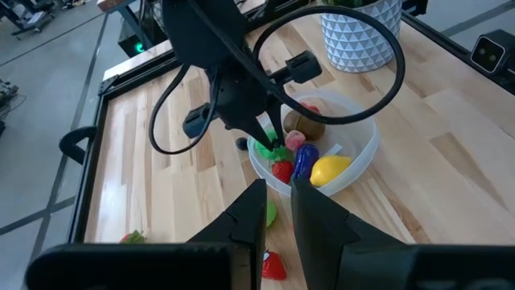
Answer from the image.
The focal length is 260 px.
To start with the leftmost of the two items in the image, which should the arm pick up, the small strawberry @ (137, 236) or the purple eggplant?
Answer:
The small strawberry.
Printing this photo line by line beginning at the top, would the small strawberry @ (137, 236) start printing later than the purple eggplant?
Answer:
Yes.
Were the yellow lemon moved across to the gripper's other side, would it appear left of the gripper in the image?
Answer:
Yes.
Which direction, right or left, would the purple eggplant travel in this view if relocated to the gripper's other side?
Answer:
Left.
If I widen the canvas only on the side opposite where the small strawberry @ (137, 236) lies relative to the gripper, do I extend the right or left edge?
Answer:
Right.
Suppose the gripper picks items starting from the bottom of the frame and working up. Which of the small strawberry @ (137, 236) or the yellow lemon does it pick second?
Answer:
The yellow lemon.
